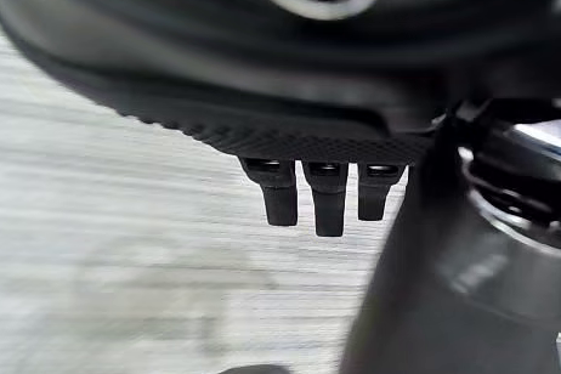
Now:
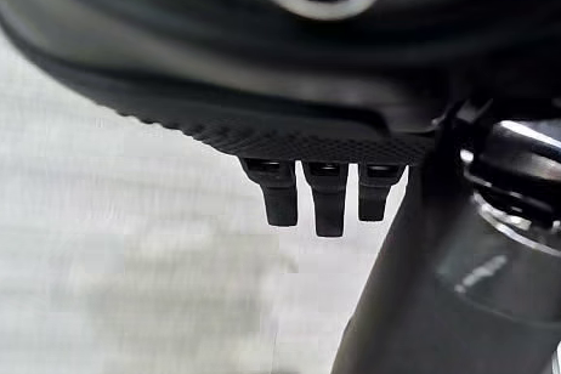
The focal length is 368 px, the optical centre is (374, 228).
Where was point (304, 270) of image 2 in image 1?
hidden
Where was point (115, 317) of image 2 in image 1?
[162, 137]
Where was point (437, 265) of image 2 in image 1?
on the gripper
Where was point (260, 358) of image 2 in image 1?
hidden
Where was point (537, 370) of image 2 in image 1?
on the gripper
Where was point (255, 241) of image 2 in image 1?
hidden
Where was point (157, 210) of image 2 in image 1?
hidden
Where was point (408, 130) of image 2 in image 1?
on the gripper
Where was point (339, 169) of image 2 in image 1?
on the gripper
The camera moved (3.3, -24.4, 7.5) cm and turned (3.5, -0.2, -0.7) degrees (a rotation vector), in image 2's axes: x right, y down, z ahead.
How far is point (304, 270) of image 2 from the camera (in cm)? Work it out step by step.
In image 1: hidden, so can't triangulate
Estimated depth ≈ 63.8 cm
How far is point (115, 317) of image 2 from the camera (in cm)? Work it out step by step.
In image 1: (162, 137)
Lens distortion: small
With the camera's turn undone = (162, 137) rotated by (-3.5, 0.2, 0.7) degrees = (167, 158)
Shift in y = 158 − 317 = -159 px
Pixels from centre = 158 − 228 = -70 px
Depth = (focal length × move down − pixels from centre × move ahead) ÷ shift = (368 × (-24.4) − (-70) × 7.5) ÷ (-159) = (-8979.2 − (-525)) ÷ (-159) = -8454.2 ÷ (-159) = 53.2 cm
